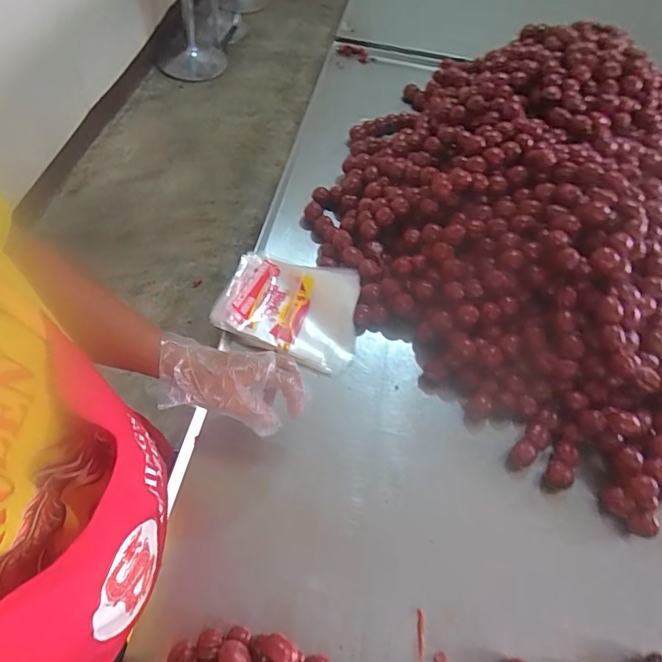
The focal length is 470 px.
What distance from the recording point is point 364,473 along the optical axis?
2.209ft

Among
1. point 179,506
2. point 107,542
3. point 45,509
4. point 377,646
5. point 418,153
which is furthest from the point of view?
point 418,153

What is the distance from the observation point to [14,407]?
0.268 meters

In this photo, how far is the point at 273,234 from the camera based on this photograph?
35.23 inches

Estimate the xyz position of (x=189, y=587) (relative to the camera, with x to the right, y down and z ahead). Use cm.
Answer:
(-18.3, 32.8, 60.1)

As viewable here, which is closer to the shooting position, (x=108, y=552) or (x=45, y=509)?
(x=45, y=509)

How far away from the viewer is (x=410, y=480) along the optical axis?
68.0 centimetres

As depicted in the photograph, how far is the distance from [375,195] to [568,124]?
1.244 feet

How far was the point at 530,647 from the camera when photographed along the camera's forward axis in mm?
595

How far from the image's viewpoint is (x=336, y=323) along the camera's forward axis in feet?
2.473

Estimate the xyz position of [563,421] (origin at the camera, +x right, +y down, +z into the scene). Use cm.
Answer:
(33.8, 13.2, 72.6)

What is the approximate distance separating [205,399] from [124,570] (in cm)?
22.6

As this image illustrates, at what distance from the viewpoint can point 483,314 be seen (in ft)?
2.434

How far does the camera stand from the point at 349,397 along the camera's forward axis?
0.722 metres

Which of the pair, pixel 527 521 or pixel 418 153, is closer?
pixel 527 521

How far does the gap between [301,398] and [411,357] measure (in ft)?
0.734

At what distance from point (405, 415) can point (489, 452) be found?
13.1 cm

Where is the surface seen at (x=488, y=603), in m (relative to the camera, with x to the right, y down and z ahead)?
(0.193, 0.338, 0.618)

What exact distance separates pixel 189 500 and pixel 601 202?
0.750m

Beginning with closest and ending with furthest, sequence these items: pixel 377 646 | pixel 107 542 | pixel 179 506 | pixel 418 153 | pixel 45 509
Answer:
pixel 45 509, pixel 107 542, pixel 377 646, pixel 179 506, pixel 418 153

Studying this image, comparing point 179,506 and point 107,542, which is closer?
point 107,542

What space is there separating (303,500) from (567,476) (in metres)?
0.363

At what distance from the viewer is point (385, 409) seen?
0.721m
